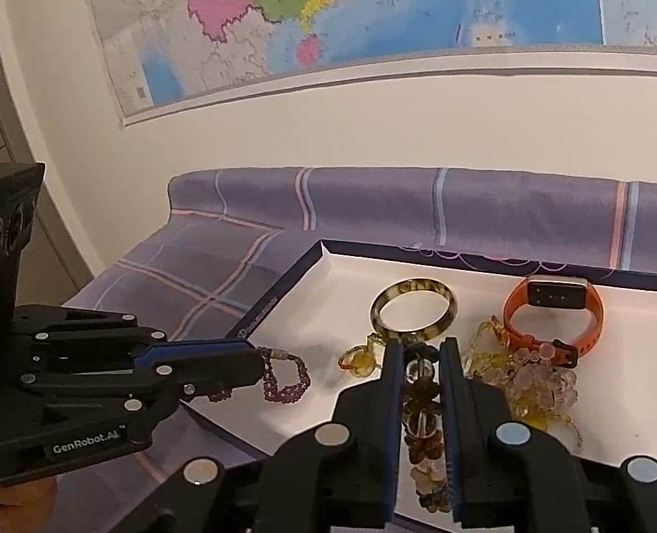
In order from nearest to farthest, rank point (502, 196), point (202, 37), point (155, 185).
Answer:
point (502, 196), point (202, 37), point (155, 185)

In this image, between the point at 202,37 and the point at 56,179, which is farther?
the point at 56,179

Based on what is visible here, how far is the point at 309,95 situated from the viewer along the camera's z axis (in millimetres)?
432

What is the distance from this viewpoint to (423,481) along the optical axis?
0.404 feet

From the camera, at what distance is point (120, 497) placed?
0.807 feet

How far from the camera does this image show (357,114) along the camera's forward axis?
41.2 centimetres

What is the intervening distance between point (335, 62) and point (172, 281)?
0.938ft

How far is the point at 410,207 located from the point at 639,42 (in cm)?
25.8

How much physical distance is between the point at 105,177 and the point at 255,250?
2.409 ft

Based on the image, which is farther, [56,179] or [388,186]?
[56,179]

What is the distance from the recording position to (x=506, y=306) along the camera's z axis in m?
0.256

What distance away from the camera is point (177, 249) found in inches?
20.23

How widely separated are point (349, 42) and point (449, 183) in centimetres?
16.5

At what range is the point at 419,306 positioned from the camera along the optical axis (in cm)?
30.9

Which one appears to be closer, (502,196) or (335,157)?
(502,196)

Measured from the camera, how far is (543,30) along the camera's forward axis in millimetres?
253

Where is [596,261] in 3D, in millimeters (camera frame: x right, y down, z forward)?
(224, -2, 308)

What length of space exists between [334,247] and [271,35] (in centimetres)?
24.4

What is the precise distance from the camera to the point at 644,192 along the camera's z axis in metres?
0.261

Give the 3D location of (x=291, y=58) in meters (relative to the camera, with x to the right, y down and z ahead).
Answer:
(-0.047, -0.217, 0.414)

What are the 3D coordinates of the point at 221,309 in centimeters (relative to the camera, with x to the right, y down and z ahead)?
(-9.9, 3.9, 38.5)

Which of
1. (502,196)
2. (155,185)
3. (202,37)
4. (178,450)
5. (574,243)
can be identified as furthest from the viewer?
(155,185)

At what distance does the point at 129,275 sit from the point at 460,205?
39.7 centimetres
